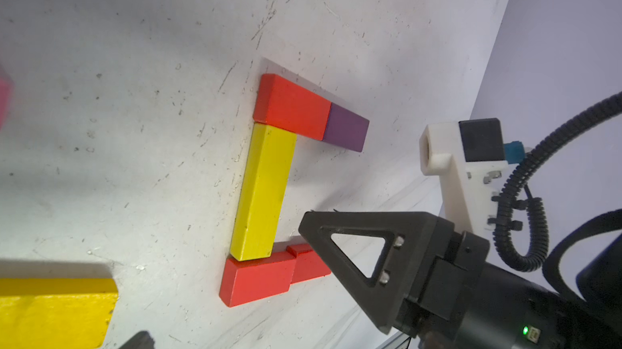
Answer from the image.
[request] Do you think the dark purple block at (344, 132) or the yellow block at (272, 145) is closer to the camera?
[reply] the yellow block
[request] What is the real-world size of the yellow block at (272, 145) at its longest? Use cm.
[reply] Roughly 8.8 cm.
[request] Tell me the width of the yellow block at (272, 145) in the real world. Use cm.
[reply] Maybe 3.1 cm.
